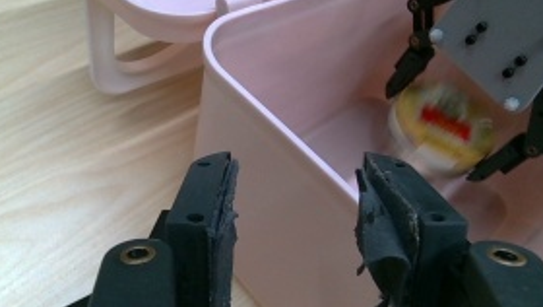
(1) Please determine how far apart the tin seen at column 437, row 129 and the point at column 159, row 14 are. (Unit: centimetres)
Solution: 18.2 cm.
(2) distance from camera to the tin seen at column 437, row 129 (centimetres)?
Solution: 27.2 cm.
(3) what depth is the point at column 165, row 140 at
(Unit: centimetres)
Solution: 28.3 cm.
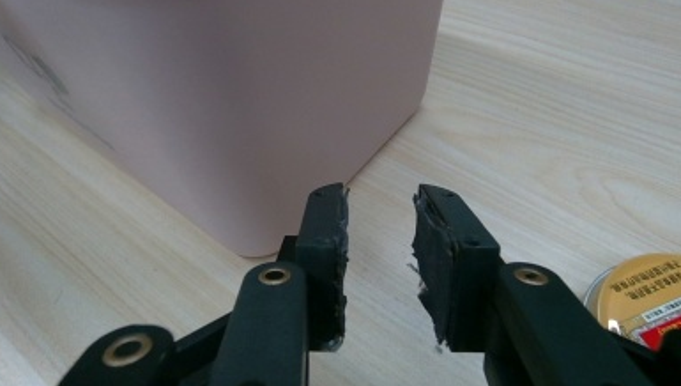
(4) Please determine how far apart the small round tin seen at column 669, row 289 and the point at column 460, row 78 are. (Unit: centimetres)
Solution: 16.2 cm.
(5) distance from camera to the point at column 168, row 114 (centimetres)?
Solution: 10.7 cm.
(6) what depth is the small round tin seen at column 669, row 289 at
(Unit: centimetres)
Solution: 13.3 cm.
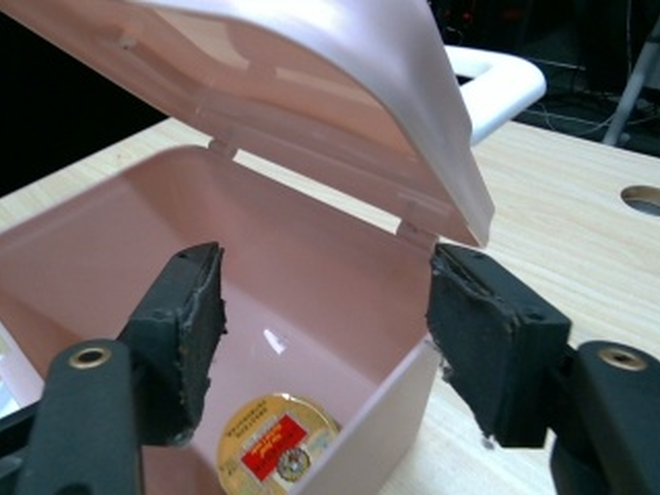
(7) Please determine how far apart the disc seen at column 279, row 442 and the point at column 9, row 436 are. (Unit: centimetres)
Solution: 20.8 cm.
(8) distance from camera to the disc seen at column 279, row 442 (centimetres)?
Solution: 24.9 cm.
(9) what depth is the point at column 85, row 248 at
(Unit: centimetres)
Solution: 26.8 cm.
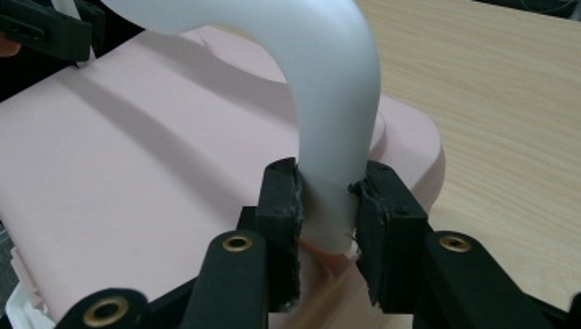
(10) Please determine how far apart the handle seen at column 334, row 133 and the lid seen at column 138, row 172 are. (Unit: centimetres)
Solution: 10.4 cm.
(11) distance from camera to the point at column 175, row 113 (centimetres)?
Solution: 18.2 cm.
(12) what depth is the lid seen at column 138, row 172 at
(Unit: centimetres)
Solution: 15.3 cm.
